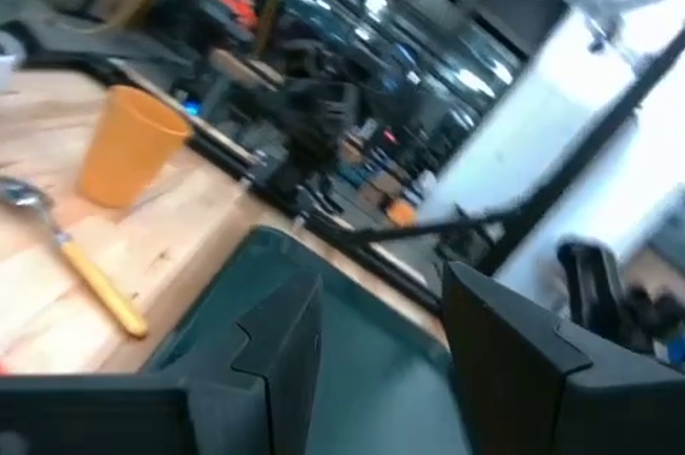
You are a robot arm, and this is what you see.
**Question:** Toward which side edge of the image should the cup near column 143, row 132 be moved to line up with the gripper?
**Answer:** right

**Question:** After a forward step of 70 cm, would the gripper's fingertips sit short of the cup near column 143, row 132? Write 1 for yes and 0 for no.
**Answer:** 0

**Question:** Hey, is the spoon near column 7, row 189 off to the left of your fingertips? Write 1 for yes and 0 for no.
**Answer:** 1

